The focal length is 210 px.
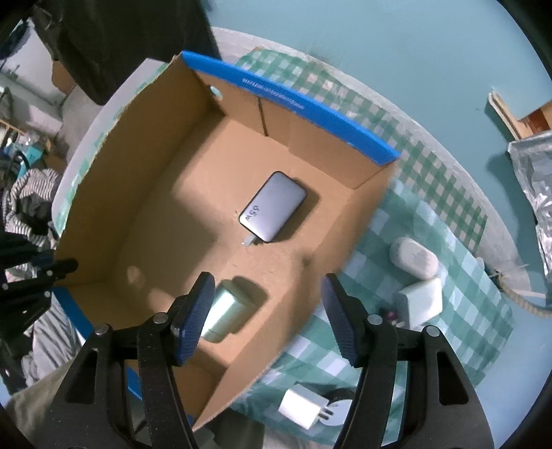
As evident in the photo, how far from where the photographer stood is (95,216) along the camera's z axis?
18.1cm

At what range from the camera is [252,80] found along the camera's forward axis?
0.147m

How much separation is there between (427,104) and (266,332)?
69.8 cm

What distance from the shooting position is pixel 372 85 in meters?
0.522

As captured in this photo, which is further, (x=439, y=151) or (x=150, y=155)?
(x=439, y=151)

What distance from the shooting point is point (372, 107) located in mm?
566

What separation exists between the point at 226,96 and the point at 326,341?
0.307m

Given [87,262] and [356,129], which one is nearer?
[356,129]

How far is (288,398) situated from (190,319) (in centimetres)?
22.0

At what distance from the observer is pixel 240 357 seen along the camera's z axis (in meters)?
0.209

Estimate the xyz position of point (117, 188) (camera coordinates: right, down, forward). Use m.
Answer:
(-0.170, -0.040, 0.195)

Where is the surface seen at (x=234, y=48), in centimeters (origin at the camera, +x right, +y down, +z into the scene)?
(-15.3, -79.7, 72.2)

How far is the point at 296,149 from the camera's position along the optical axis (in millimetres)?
227

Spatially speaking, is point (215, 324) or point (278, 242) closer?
point (215, 324)

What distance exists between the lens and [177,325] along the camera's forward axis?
0.227ft

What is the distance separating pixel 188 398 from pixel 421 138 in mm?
861

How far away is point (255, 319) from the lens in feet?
0.761

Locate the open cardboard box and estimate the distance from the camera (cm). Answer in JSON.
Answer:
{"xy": [114, 193], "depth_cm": 19.5}
